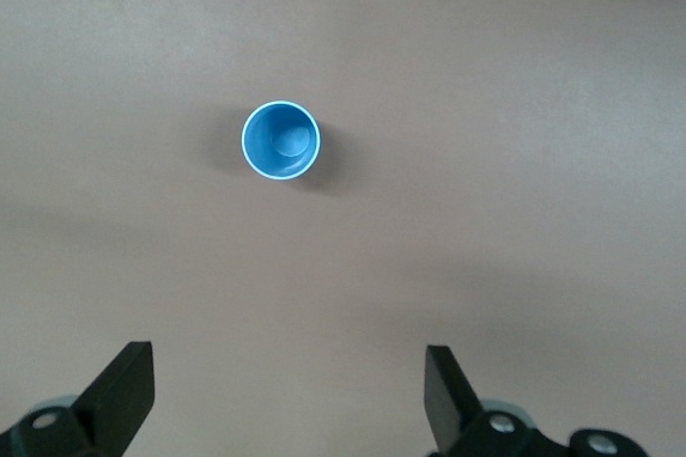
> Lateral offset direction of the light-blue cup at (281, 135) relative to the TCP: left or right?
left
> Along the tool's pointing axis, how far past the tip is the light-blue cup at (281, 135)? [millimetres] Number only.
416
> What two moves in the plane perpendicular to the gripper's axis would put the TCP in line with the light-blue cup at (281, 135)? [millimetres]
left 37; up 74
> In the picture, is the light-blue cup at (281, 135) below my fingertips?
no
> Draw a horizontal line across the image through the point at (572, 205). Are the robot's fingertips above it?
no
